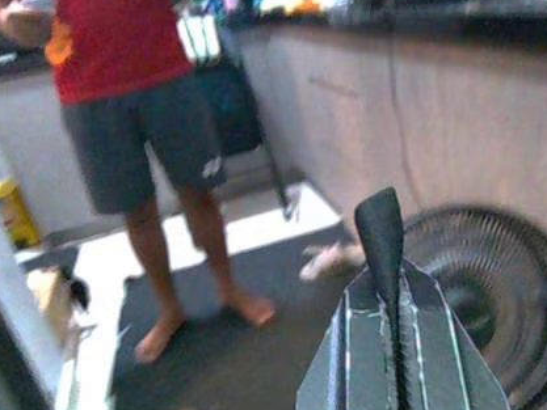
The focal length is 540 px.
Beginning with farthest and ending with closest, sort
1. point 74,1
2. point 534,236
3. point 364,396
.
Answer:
point 74,1
point 534,236
point 364,396

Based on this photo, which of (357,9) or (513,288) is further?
(357,9)

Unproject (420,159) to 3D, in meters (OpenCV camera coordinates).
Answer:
(0.337, -0.104, 1.205)

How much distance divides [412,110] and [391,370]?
116.6 centimetres

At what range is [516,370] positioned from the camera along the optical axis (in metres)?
0.714

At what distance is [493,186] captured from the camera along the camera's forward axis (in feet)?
3.099

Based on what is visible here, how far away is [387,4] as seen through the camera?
1.158 metres

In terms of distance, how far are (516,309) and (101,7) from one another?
1032 millimetres

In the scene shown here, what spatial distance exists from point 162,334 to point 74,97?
67.2 centimetres

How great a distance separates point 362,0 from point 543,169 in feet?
2.102

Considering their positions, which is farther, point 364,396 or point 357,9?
point 357,9

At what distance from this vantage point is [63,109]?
1.305 m

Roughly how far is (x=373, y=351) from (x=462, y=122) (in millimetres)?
993

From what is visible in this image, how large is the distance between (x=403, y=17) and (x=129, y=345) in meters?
1.137

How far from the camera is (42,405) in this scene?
1172mm

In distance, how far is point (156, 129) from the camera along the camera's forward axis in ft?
4.357

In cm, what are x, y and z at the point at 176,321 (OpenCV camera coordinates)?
(-27.7, 33.7, 155.2)

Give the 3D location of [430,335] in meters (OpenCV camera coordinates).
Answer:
(0.023, 0.019, 0.077)

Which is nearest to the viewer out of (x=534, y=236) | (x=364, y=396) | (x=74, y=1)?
(x=364, y=396)

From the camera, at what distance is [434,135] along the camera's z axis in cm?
110.6

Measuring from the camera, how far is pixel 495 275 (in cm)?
71.4

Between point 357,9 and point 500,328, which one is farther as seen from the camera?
point 357,9

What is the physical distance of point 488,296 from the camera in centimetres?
71.1
